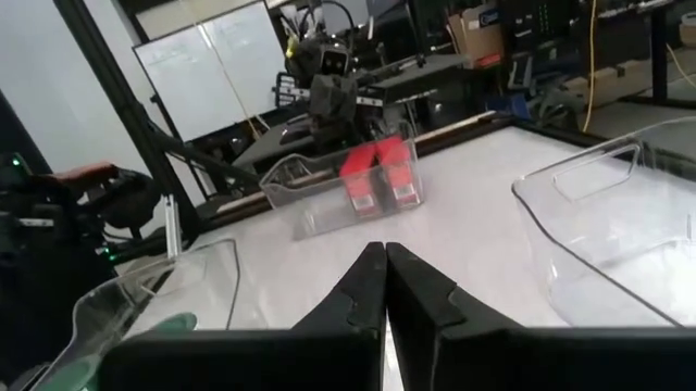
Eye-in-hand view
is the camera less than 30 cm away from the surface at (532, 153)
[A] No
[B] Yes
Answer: A
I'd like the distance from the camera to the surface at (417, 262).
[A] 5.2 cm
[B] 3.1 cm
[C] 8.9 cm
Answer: C
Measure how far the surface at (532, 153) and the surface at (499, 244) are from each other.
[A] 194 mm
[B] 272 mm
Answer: B
